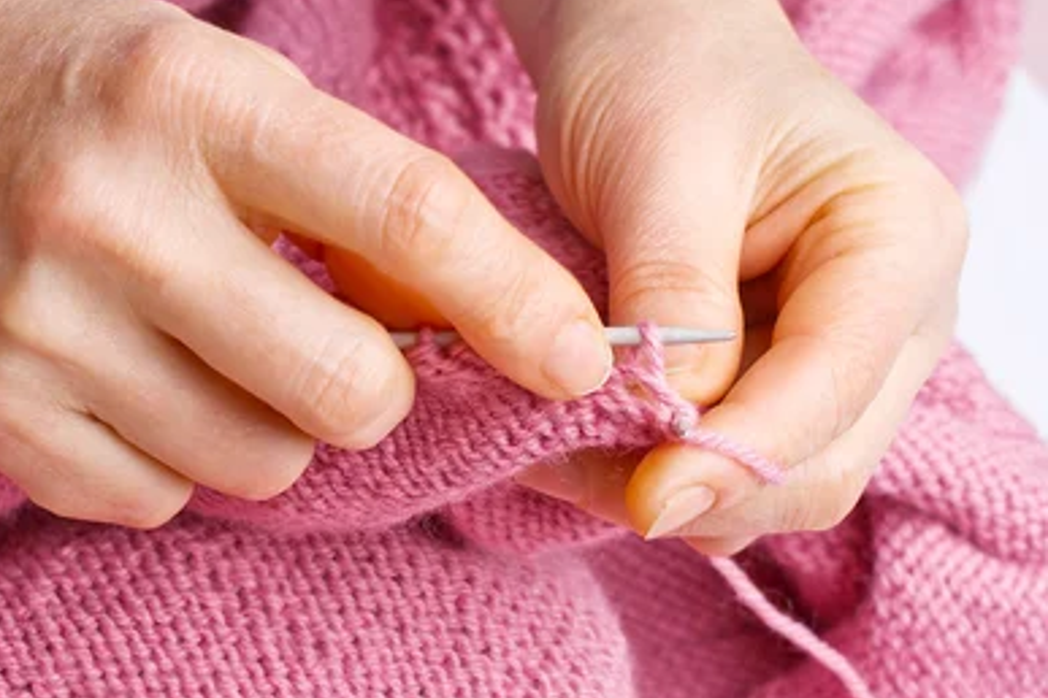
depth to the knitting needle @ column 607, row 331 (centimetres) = 50
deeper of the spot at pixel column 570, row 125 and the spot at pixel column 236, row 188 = spot at pixel column 570, row 125
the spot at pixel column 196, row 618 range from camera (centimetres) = 56
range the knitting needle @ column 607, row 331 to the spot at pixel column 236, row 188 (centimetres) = 8
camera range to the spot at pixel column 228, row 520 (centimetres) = 57
